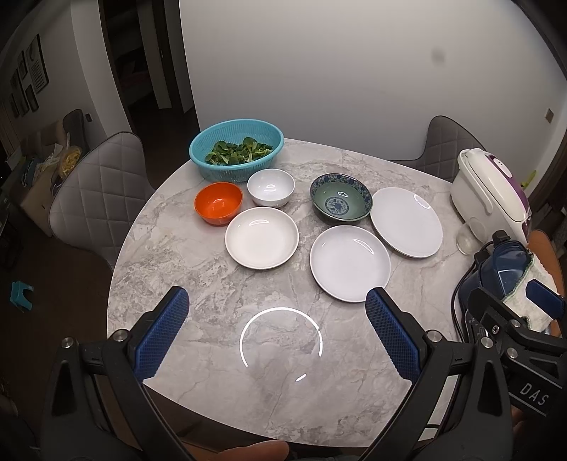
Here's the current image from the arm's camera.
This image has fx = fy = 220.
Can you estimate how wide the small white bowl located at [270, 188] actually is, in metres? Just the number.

0.122

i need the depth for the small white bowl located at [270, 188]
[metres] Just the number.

0.592

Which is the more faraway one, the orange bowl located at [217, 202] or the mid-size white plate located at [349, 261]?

orange bowl

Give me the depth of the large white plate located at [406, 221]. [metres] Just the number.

0.518

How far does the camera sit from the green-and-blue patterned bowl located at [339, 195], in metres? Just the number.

0.559

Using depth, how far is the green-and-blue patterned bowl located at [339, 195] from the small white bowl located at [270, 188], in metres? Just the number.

0.187

